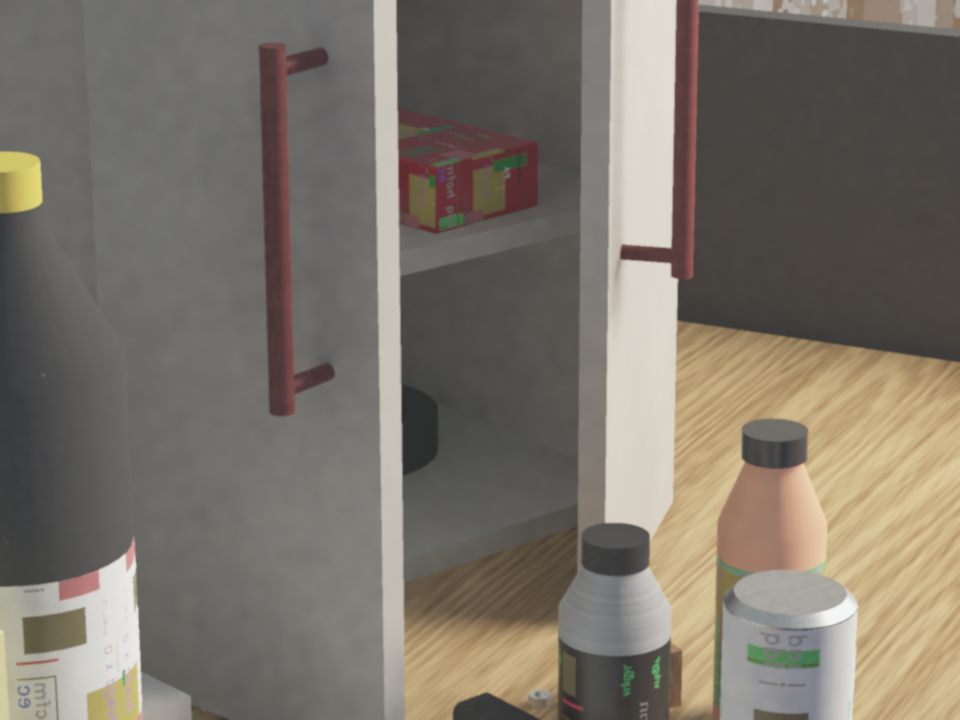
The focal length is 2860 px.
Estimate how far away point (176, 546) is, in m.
1.320
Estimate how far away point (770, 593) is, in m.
1.137
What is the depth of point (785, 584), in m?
1.145
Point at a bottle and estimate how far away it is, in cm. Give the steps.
Location: (614, 631)
Edges: (558, 620), (670, 620)
Apparent size = 670 - 558 = 112 px
True size ~ 4.9 cm
Depth = focal length * true size / apparent size = 2860 * 4.9 / 112 = 125.1 cm
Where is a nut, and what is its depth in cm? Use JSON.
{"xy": [539, 698], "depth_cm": 134.3}
